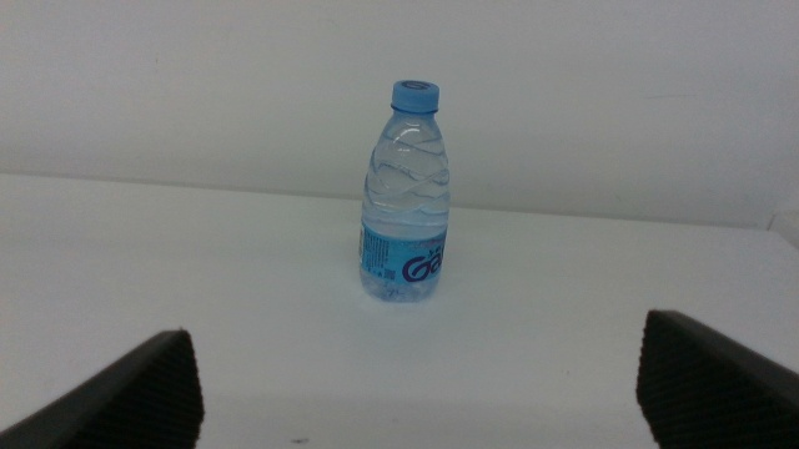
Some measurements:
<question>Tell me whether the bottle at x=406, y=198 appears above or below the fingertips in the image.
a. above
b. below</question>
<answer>a. above</answer>
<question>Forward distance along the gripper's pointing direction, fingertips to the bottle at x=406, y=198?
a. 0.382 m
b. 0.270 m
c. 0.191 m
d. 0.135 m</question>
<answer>b. 0.270 m</answer>
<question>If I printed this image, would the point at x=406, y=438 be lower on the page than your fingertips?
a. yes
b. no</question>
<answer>a. yes</answer>
